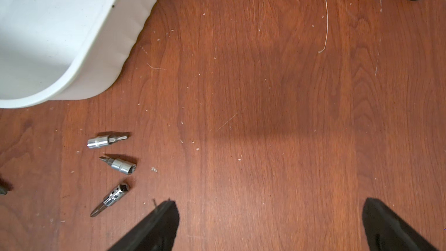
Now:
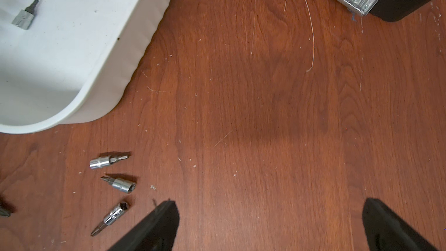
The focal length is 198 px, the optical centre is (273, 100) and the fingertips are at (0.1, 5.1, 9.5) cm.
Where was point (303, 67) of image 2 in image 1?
[315, 47]
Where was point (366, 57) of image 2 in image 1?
[383, 38]
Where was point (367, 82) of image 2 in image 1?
[383, 65]
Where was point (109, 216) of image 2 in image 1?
[108, 197]
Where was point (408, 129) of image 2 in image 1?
[424, 117]
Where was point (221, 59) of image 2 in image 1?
[227, 36]
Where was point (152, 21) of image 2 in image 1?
out of view
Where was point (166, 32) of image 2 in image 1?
[167, 3]
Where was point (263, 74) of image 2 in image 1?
[271, 53]
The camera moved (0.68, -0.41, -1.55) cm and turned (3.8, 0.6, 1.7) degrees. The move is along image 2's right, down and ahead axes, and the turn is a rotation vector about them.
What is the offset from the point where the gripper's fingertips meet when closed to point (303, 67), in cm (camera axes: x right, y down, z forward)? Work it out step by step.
Same point in image 1: (315, 47)
Lens distortion: small
Corrected for the turn = (315, 47) rotated by (-3.8, -0.6, -1.7) degrees = (311, 60)
Parallax in x = 311 - 303 = 8 px, too small to triangulate
Depth by eye ~ 24.7 cm
Right of the camera ~ 3.8 cm
Down from the camera ~ -3.9 cm
Offset = (right, down, depth) - fingertips = (3.8, -3.9, 24.7) - (0.1, 5.1, 9.5) = (3.7, -9.0, 15.2) cm
If I closed now, would that point be between the fingertips? no
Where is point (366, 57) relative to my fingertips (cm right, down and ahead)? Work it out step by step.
Same point in image 1: (383, 38)
Lens distortion: small
Corrected for the turn = (383, 38) rotated by (-3.8, -0.6, -1.7) degrees = (377, 49)
Parallax in x = 377 - 366 = 11 px
Pixels from centre = 377 - 273 = 104 px
Depth = (focal length * move right - pixels from centre * move ahead) / parallax = (198 * 0.68 - 104 * (-1.55)) / 11 = (134.64 - (-161.2)) / 11 = 295.84 / 11 = 26.9 cm
Right of the camera ~ 12.6 cm
Down from the camera ~ -5.5 cm
Offset = (right, down, depth) - fingertips = (12.6, -5.5, 26.9) - (0.1, 5.1, 9.5) = (12.5, -10.6, 17.4) cm
If I closed now, would that point be between the fingertips? no
